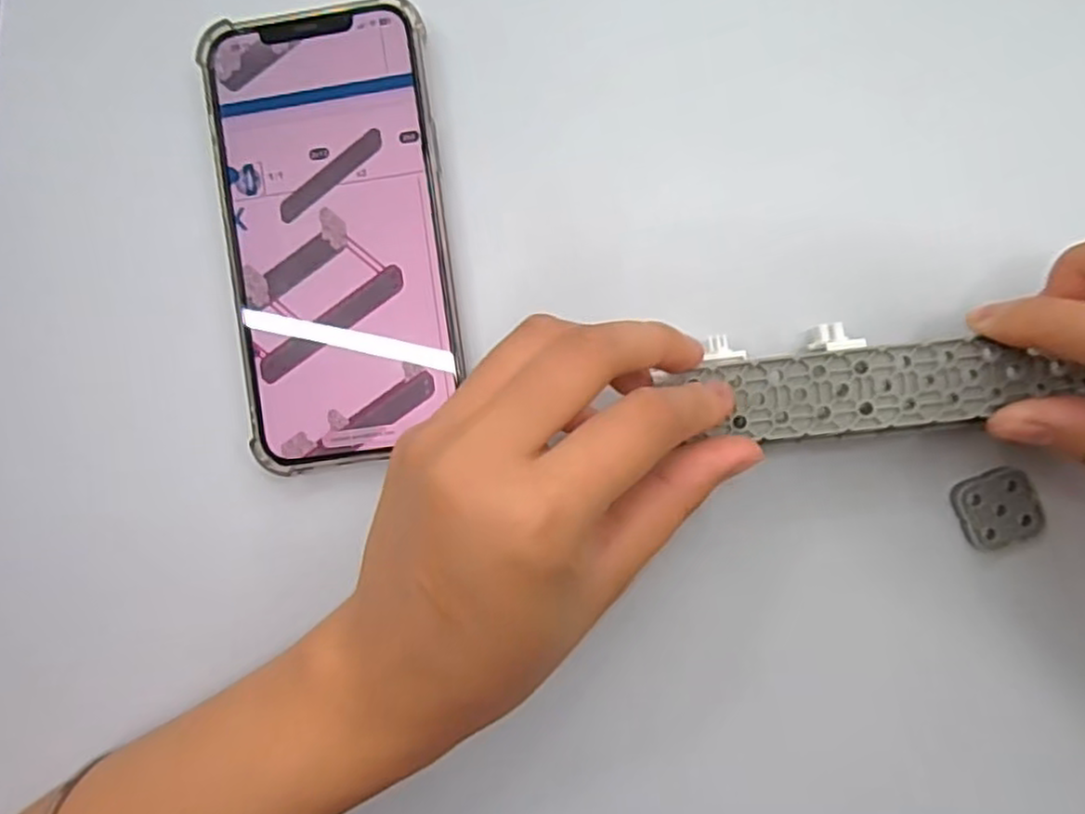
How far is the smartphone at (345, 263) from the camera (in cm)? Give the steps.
Edges: (304, 11), (369, 459)
Actual size parallel to the image plane ~ 16.3 cm
Size in the image = sqrt((369 - 304)**2 + (459 - 11)**2) = 453 px
Focal length ~ 710 px
Depth = focal length * actual size / size in the image = 710 * 16.3 / 453 = 25.5 cm
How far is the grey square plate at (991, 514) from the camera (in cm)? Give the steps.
Edges: (958, 525), (1037, 494)
Actual size parallel to the image plane ~ 2.9 cm
Size in the image = sqrt((1037 - 958)**2 + (525 - 494)**2) = 85 px
Depth = focal length * actual size / size in the image = 710 * 2.9 / 85 = 24.2 cm
